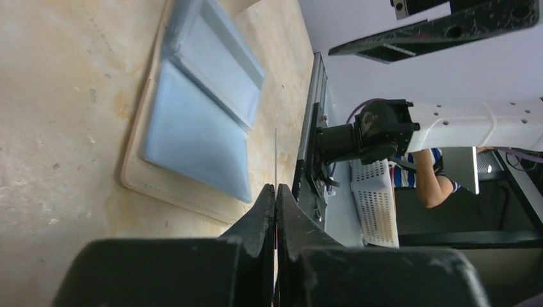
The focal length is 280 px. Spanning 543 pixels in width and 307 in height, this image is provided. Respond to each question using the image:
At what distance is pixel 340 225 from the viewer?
59.1cm

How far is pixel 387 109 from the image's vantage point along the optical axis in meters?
0.41

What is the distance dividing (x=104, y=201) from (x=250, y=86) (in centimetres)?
14.1

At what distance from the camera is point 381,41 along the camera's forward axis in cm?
19.0

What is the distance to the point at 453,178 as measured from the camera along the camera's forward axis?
1.14 meters

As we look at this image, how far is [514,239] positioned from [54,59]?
203.82 inches

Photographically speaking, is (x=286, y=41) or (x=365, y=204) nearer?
(x=286, y=41)

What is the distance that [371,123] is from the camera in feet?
1.37

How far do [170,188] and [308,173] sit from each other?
0.27 m

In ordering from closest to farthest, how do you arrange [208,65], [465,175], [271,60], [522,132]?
1. [208,65]
2. [271,60]
3. [522,132]
4. [465,175]

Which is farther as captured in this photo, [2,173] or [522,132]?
[522,132]

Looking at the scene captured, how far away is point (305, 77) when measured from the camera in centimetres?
50.8

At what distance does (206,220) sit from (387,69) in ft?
2.16

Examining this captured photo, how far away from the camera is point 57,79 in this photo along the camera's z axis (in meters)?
0.11

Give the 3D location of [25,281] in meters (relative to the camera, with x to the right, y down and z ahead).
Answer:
(-0.080, 0.041, 0.088)

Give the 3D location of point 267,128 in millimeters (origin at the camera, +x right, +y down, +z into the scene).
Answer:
(-9, -27, 299)

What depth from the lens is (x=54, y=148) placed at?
10.1cm
